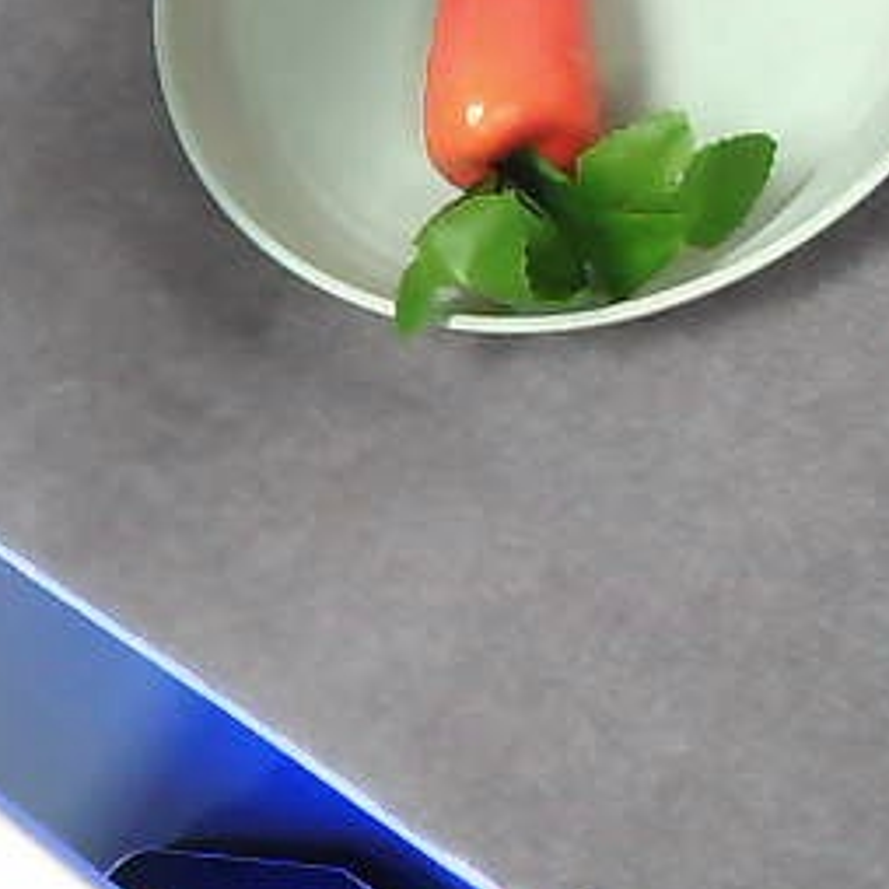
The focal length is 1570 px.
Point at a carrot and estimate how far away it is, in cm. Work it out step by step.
Position in the image: (512, 33)
Opposite edges: (439, 5), (586, 5)
Apparent size = 586 - 439 = 147 px
True size ~ 3.2 cm
Depth = focal length * true size / apparent size = 1570 * 3.2 / 147 = 34.2 cm
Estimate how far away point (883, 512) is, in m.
0.334
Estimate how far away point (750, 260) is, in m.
0.331
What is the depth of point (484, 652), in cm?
35.3
